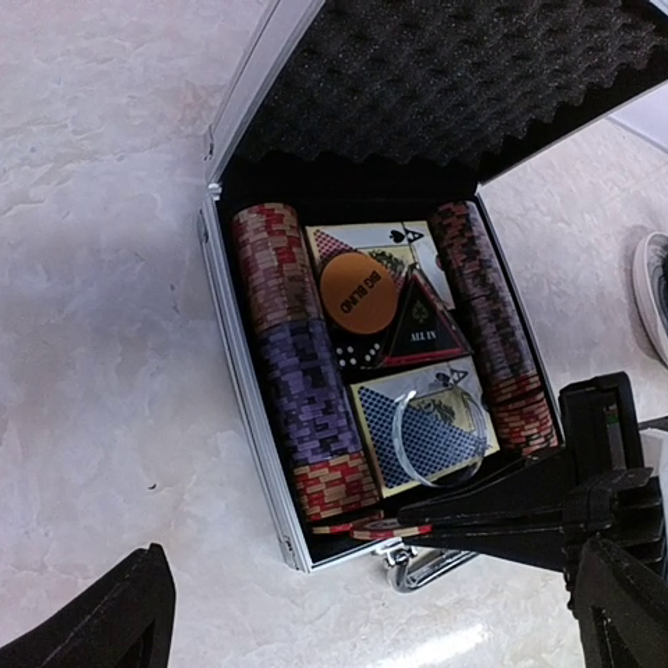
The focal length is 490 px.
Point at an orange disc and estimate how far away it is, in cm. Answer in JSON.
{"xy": [359, 295], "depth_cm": 27.7}
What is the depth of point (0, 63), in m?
0.242
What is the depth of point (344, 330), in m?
0.270
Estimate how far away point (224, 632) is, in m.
0.214
